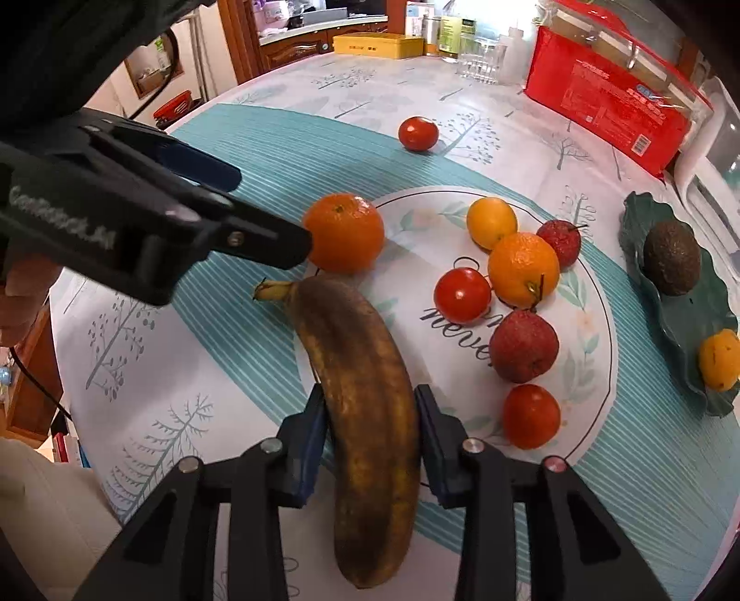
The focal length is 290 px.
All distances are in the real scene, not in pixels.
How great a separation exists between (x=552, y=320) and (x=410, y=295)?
0.089 meters

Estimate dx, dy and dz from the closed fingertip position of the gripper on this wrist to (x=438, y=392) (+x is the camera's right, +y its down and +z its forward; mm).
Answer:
(31, -1, 0)

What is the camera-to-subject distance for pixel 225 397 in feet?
0.425

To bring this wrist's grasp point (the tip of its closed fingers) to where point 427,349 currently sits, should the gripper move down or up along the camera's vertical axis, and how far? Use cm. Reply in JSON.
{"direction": "up", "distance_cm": 2.1}

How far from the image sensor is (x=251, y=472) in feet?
0.206

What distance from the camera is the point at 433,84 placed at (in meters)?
0.304

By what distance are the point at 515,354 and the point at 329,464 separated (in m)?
0.097

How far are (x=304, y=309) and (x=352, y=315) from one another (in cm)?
2.4

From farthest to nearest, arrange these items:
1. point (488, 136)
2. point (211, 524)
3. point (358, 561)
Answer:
point (488, 136) → point (358, 561) → point (211, 524)

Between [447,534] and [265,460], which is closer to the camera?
[265,460]

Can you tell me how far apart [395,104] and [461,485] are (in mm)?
355

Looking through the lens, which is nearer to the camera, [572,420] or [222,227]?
[222,227]

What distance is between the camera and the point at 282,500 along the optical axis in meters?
0.063

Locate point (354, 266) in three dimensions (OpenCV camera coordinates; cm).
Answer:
(-0.8, -2.6, 14.1)

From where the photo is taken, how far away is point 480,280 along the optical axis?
12.9 centimetres

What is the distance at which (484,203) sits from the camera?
14.9cm

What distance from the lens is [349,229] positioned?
130 mm

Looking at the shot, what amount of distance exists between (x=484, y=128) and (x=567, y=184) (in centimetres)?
10.8

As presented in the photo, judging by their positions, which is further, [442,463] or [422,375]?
[422,375]

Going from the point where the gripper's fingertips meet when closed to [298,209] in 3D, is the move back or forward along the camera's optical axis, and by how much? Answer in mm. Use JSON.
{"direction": "forward", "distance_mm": 54}

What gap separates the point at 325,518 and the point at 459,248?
0.166m

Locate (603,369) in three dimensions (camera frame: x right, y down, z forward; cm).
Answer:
(14.3, 3.2, 12.8)

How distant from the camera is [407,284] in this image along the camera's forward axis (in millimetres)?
155

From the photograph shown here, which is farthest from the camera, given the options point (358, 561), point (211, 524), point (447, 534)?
point (447, 534)

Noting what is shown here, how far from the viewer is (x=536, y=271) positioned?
0.393 feet

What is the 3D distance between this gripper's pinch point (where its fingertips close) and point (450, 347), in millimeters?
46

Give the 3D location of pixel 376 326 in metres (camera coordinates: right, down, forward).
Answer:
(0.002, 0.003, 0.109)
